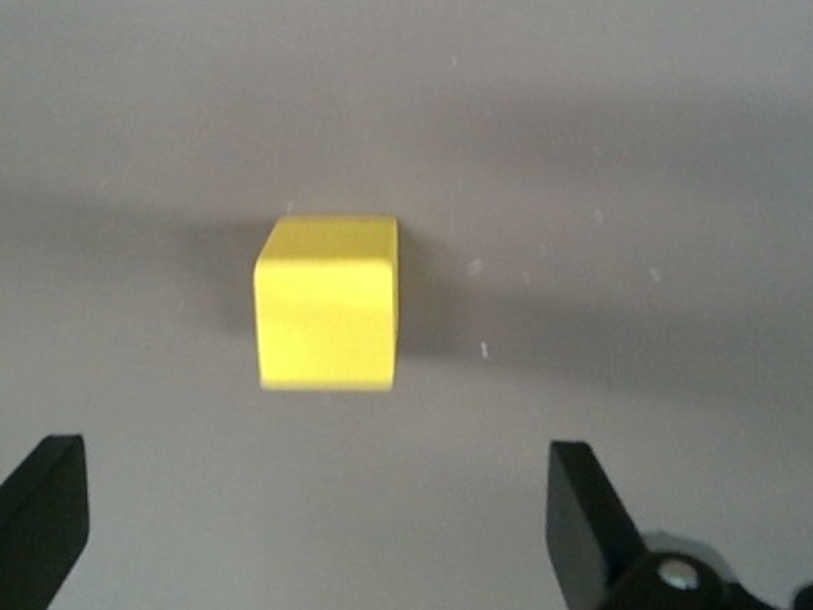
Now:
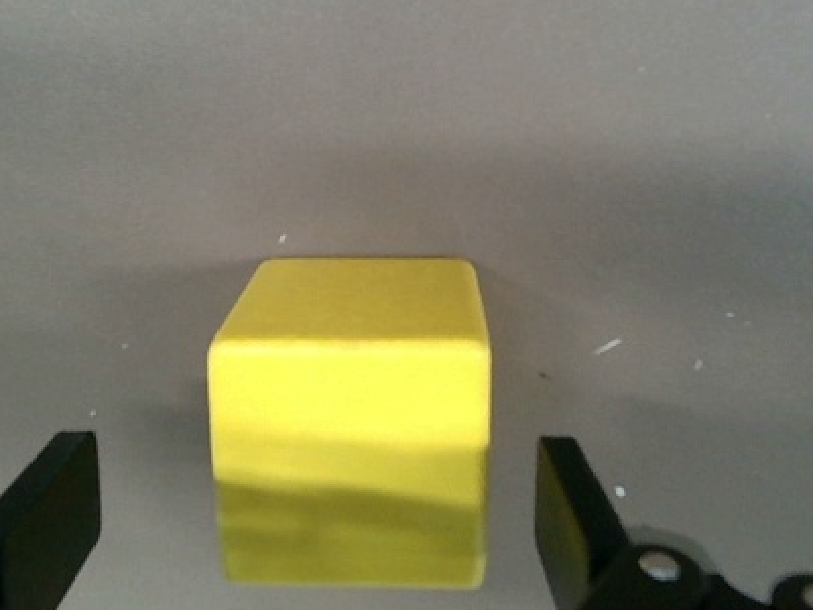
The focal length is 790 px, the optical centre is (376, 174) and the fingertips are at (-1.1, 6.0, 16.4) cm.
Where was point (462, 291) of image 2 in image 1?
[388, 234]
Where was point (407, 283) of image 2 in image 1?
[360, 230]
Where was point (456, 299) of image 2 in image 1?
[383, 238]
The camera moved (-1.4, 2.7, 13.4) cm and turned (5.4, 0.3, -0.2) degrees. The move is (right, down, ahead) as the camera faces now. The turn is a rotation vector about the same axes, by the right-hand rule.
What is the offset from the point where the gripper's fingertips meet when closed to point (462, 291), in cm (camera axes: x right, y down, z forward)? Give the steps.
Same point in image 1: (388, 234)
Lens distortion: small
With the camera's turn undone = (388, 234) rotated by (-5.4, -0.3, 0.2) degrees = (384, 310)
Parallax in x = 384 - 462 = -78 px
Pixels from centre = 384 - 376 = 8 px
Depth = (focal length * move right - pixels from centre * move ahead) / parallax = (790 * (-1.4) - 8 * 13.4) / (-78) = (-1106 - 107.2) / (-78) = -1213.2 / (-78) = 15.6 cm
Right of the camera = (x - centre x) * depth / focal length = (462 - 376) * 15.6 / 790 = 1.7 cm
Down from the camera = (y - centre y) * depth / focal length = (291 - 174) * 15.6 / 790 = 2.3 cm
Offset = (right, down, depth) - fingertips = (1.7, 2.3, 15.6) - (-1.1, 6.0, 16.4) = (2.8, -3.7, -0.8) cm
Between the fingers? no
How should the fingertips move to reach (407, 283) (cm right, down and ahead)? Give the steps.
Same point in image 1: (360, 230)
Lens distortion: small
With the camera's turn undone = (360, 230) rotated by (-5.4, -0.3, 0.2) degrees = (355, 306)
Parallax in x = 355 - 407 = -52 px
Pixels from centre = 355 - 376 = -21 px
Depth = (focal length * move right - pixels from centre * move ahead) / parallax = (790 * (-1.4) - (-21) * 13.4) / (-52) = (-1106 - (-281.4)) / (-52) = -824.6 / (-52) = 15.9 cm
Right of the camera = (x - centre x) * depth / focal length = (407 - 376) * 15.9 / 790 = 0.6 cm
Down from the camera = (y - centre y) * depth / focal length = (283 - 174) * 15.9 / 790 = 2.2 cm
Offset = (right, down, depth) - fingertips = (0.6, 2.2, 15.9) - (-1.1, 6.0, 16.4) = (1.7, -3.8, -0.5) cm
Between the fingers? no
